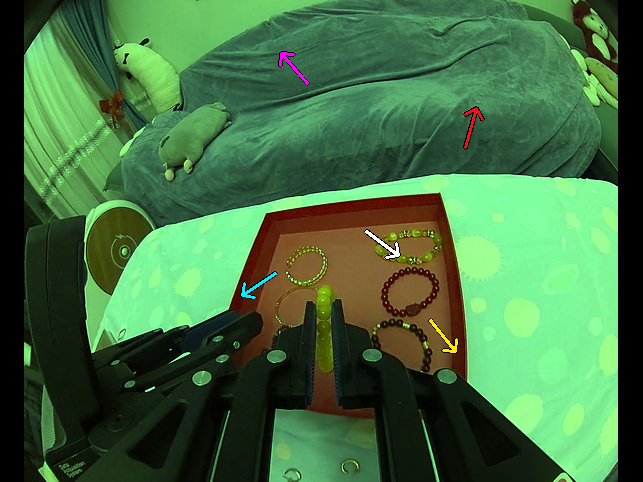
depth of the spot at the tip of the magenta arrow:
0.90 metres
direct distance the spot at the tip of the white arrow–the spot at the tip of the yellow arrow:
0.13 metres
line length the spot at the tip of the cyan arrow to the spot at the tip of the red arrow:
0.82 metres
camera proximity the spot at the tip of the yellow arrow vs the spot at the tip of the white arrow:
the spot at the tip of the yellow arrow
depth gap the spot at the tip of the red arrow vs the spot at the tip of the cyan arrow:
0.29 metres
